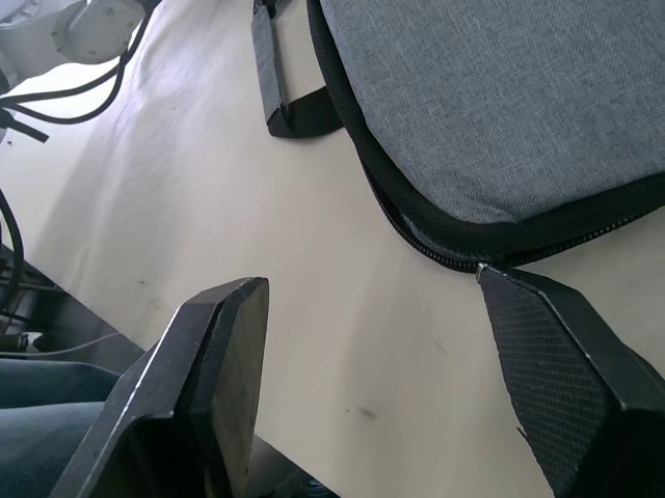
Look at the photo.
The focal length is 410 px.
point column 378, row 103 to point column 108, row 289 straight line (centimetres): 23.9
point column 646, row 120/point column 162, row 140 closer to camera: point column 646, row 120
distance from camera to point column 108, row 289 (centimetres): 27.4
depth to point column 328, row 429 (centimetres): 15.1
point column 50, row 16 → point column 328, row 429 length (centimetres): 32.3
